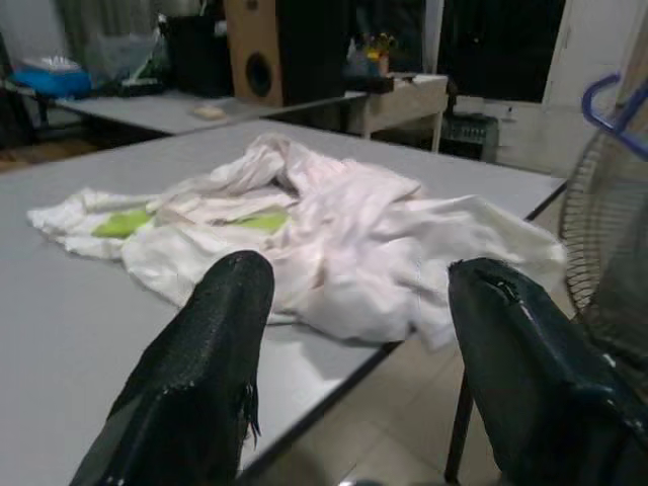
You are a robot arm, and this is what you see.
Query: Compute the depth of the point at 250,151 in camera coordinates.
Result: The point at 250,151 sits about 0.558 m away.
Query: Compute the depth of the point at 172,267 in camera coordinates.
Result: The point at 172,267 sits about 0.374 m away.
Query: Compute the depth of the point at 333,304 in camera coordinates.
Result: The point at 333,304 sits about 0.281 m away.
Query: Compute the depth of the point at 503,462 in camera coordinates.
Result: The point at 503,462 sits about 0.071 m away.
